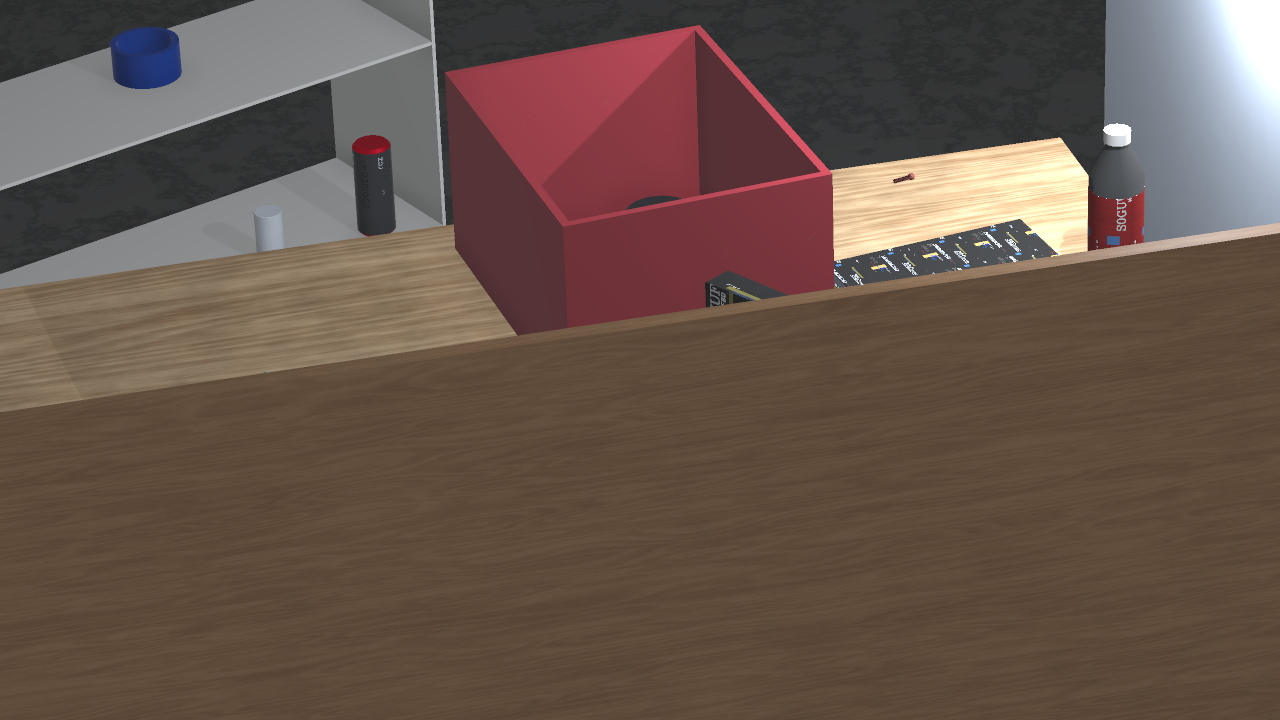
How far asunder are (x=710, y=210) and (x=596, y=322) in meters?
0.168

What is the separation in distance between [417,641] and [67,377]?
75.9 centimetres

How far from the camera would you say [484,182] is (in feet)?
17.254

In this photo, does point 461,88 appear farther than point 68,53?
No

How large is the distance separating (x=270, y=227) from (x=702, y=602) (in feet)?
6.519

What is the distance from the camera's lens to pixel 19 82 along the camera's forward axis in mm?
6444

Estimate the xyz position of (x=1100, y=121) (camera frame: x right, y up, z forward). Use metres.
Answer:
(0.714, 0.370, 7.493)

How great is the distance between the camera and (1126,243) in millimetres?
5293

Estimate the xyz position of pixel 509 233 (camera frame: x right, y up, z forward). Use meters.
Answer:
(-0.140, 0.136, 5.202)

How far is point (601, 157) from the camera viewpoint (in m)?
5.435

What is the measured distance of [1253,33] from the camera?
16.672ft

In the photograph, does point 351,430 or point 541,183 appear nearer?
point 351,430

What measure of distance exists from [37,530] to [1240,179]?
1.452 meters

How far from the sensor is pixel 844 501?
15.275 ft

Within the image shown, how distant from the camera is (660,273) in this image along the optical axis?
5.064 m

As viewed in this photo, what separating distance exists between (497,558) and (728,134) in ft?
3.002

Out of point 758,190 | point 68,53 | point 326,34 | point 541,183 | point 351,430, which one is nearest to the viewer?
point 351,430

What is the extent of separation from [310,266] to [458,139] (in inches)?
9.16

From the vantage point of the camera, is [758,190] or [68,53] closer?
[758,190]

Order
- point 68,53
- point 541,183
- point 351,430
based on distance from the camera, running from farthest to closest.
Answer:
point 68,53 → point 541,183 → point 351,430

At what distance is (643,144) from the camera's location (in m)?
5.446

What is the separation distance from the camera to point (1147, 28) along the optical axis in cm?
543.3

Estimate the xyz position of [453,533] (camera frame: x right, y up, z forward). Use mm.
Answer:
(-176, -164, 4566)
